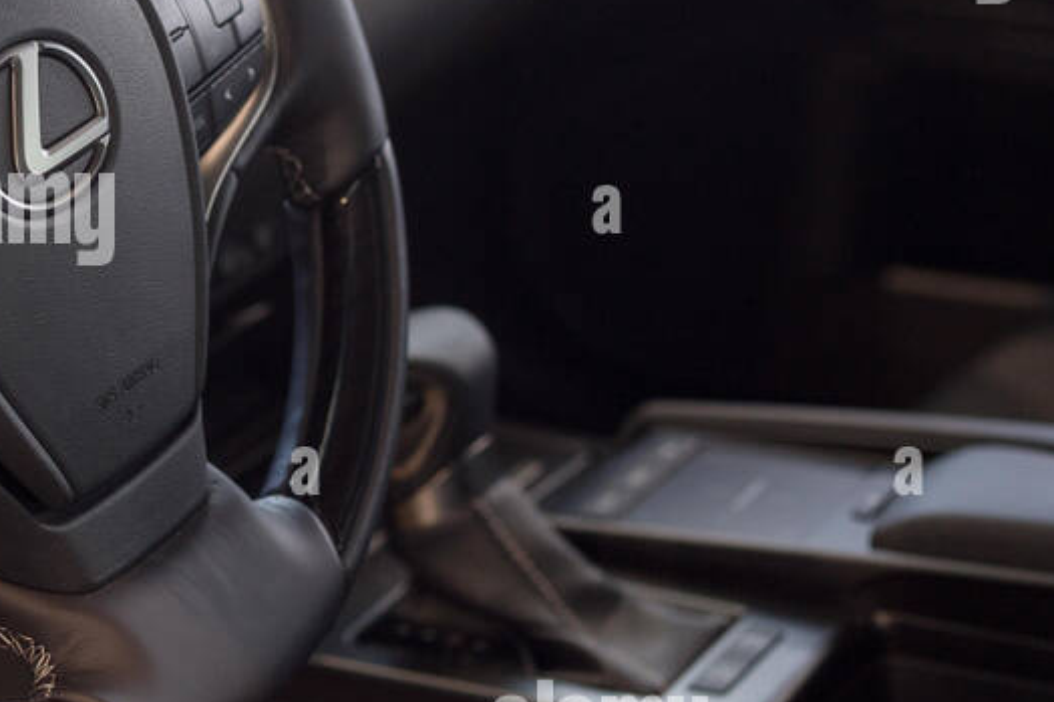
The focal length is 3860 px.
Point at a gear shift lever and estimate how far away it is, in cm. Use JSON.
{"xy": [505, 525], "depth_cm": 144.6}
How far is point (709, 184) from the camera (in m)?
2.095
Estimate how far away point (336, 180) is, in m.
1.229
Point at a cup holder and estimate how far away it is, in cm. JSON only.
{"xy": [950, 700], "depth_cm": 145.7}
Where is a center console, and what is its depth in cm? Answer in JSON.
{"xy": [910, 594], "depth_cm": 146.1}
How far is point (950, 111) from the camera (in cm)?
204.8
